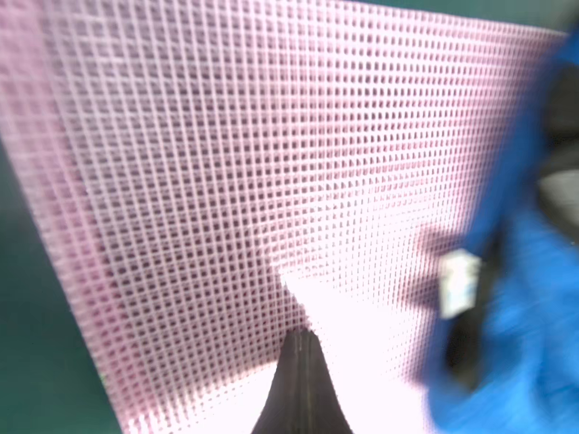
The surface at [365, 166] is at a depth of 3 inches.
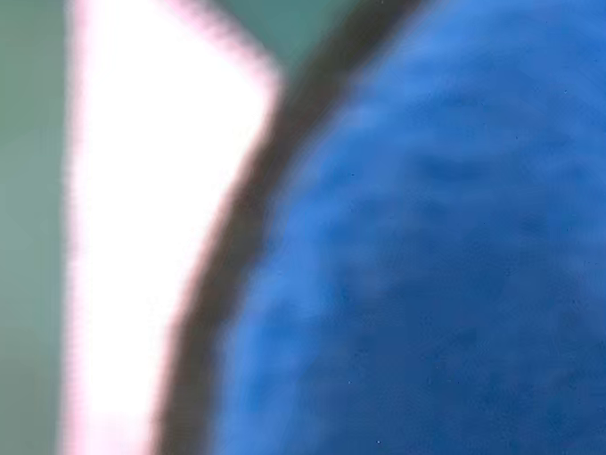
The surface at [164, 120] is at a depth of 6 inches.
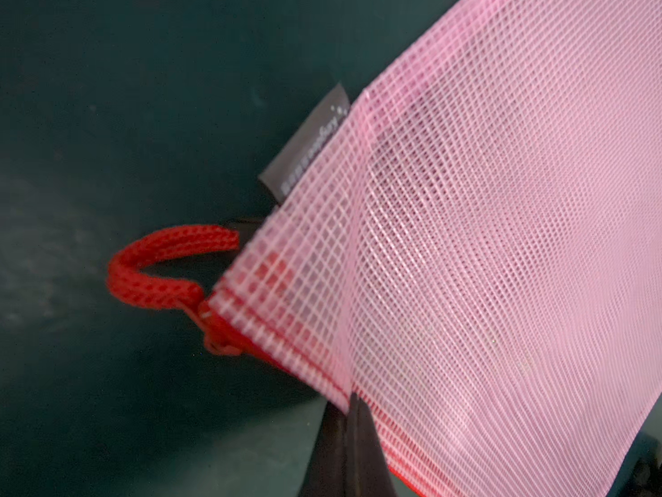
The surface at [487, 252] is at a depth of 4 inches.
